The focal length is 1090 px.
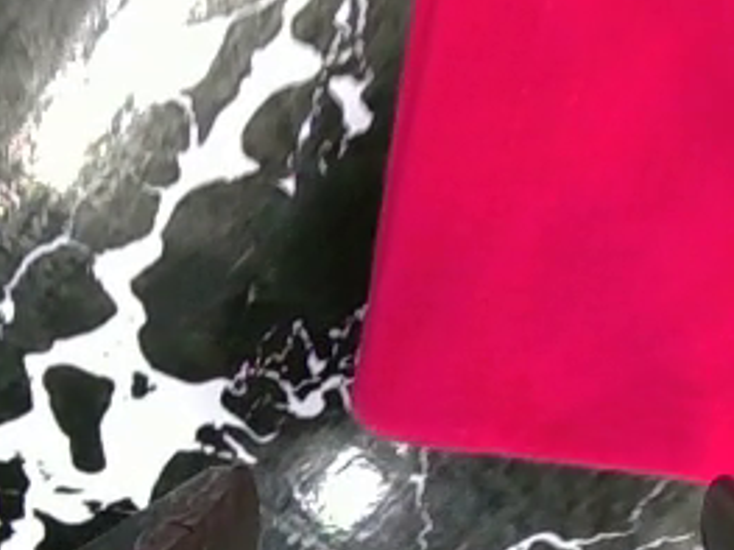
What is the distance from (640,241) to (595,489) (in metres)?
0.040

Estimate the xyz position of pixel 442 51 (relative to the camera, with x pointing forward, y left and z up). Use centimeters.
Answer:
(14.5, -1.0, 2.9)

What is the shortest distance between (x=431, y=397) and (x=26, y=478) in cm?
6.4

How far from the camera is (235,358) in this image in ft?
0.530

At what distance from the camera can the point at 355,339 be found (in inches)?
6.26

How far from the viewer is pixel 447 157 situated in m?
0.148

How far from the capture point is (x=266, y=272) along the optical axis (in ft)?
0.516

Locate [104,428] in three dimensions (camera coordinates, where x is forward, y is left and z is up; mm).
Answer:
(167, 39, -23)

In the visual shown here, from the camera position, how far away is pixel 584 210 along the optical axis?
5.80 inches

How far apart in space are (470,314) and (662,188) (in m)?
0.032

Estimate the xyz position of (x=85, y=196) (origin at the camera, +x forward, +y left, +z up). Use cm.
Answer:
(15.7, 3.9, 1.0)

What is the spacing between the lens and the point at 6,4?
151 mm

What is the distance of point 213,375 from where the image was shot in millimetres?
163

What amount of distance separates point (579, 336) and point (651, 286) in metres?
0.012

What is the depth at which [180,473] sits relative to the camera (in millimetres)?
168

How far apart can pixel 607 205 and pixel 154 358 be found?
6.9 centimetres

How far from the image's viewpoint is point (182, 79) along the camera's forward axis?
5.94 inches

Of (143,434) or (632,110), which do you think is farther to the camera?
(143,434)

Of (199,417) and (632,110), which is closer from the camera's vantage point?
(632,110)

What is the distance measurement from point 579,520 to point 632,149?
58 mm
